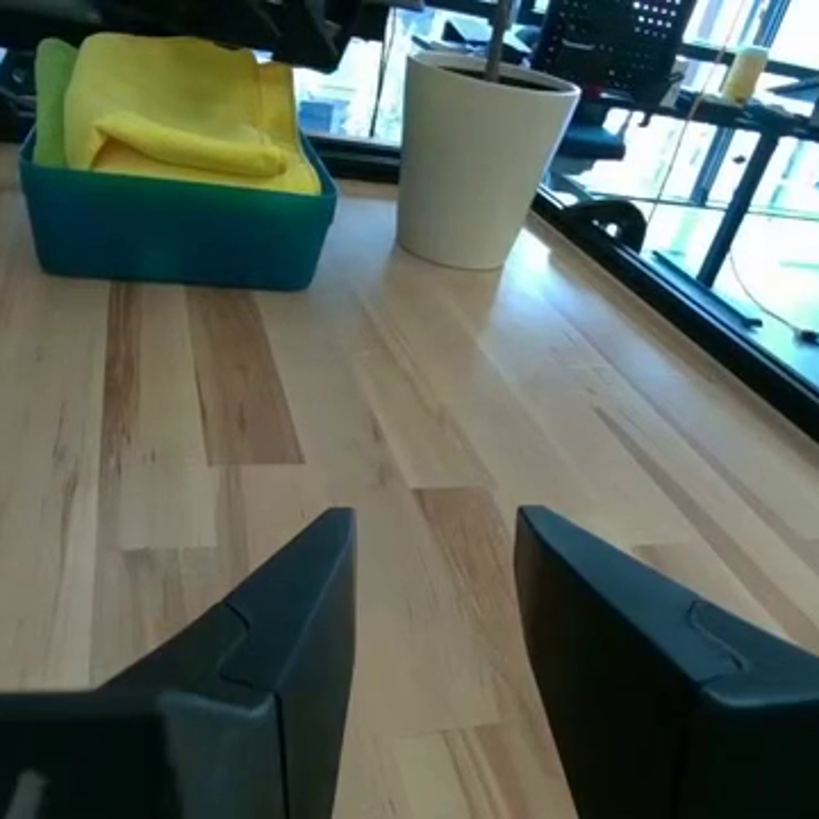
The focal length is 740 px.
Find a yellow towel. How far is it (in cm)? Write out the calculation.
Pixel: (176, 110)
Opposite edges: (67, 96), (294, 120)
Size in the image = sqrt((294 - 67)**2 + (120 - 96)**2) = 228 px
Physical size ~ 13.2 cm
Distance = focal length * physical size / size in the image = 740 * 13.2 / 228 = 42.8 cm
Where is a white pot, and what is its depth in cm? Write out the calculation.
Pixel: (481, 126)
Opposite edges: (450, 264), (493, 82)
Size in the image = sqrt((493 - 450)**2 + (264 - 82)**2) = 187 px
Physical size ~ 13.2 cm
Distance = focal length * physical size / size in the image = 740 * 13.2 / 187 = 52.2 cm
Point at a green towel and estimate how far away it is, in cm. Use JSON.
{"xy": [55, 58], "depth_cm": 42.2}
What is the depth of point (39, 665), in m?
0.222
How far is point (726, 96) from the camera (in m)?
2.597
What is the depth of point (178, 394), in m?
0.357
